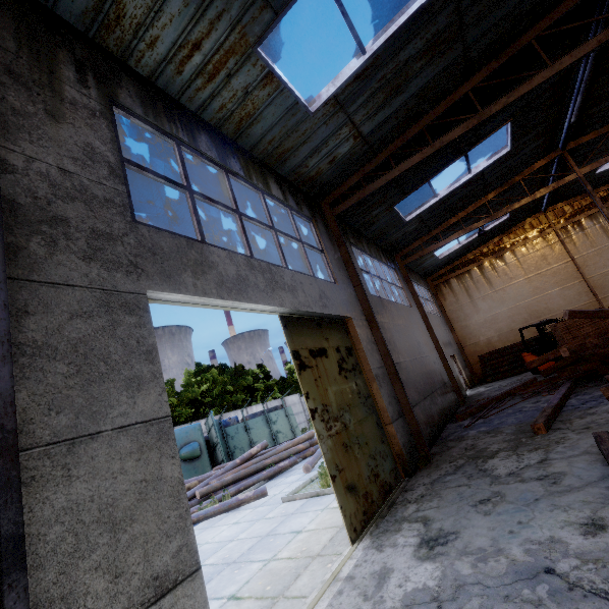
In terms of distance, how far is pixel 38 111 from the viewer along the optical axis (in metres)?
3.48

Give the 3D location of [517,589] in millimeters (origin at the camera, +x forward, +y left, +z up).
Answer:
(3025, -2006, -2677)

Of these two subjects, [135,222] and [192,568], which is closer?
[192,568]

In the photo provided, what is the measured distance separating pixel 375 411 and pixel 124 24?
8297mm

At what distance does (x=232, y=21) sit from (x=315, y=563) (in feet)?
28.3

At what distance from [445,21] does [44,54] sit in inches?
280

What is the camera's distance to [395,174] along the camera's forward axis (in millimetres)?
9131

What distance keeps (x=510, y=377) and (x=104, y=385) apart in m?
21.2

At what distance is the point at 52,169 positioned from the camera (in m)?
3.32

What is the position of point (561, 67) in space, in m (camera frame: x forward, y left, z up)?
(7.31, -5.75, 5.28)

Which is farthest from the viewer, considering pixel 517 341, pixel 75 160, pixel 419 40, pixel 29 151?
pixel 517 341

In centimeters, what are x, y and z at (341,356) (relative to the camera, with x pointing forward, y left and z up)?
(740, -85, -120)

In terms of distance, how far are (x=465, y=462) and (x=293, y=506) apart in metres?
4.45

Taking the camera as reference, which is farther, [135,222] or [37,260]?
[135,222]

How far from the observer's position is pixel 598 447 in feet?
17.5

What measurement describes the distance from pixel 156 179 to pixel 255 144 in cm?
343

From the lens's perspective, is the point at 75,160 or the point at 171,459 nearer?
the point at 171,459

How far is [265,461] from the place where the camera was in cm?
1422

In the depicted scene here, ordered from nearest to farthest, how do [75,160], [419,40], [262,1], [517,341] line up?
[75,160] < [262,1] < [419,40] < [517,341]

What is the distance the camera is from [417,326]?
1433 cm

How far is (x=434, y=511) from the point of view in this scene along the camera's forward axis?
5.18 m

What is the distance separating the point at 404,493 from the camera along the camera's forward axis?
21.0ft

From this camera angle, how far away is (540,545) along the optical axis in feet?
11.6
